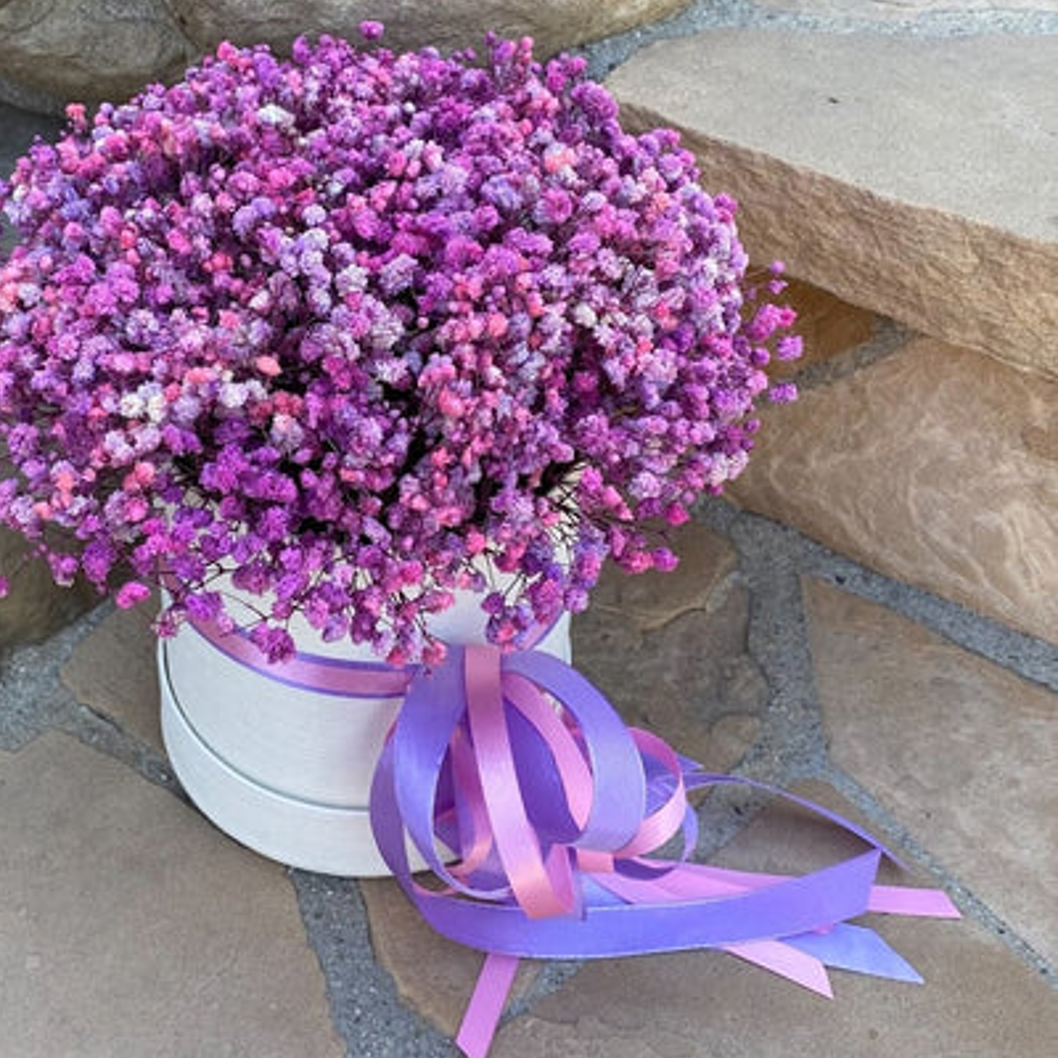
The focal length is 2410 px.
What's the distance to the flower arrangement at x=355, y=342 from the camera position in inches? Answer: I'd estimate 37.1 inches.
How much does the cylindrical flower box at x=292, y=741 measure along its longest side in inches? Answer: That's around 7.4 inches.
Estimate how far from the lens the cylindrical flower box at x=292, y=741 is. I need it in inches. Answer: Its depth is about 42.9 inches.
